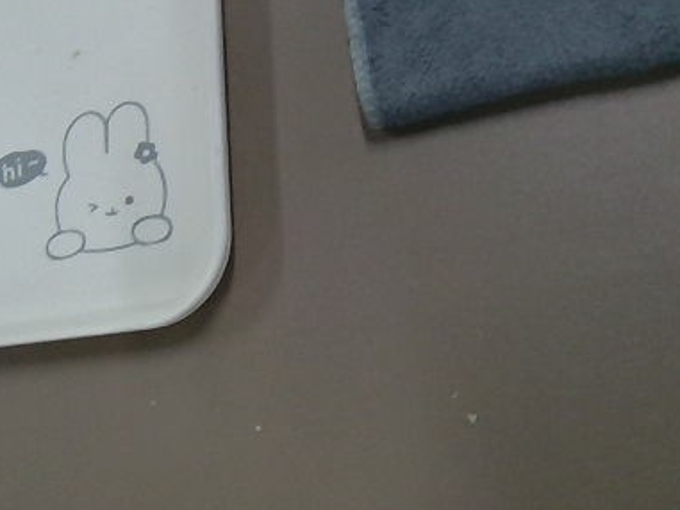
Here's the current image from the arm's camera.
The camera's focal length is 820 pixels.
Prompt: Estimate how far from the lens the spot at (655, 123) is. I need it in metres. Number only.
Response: 0.28

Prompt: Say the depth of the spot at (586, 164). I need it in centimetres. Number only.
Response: 29

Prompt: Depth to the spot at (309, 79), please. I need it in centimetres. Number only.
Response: 33

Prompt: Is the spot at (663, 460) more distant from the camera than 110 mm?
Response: yep

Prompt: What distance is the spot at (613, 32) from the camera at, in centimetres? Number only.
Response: 28

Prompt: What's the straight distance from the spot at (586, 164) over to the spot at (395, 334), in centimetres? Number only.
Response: 9

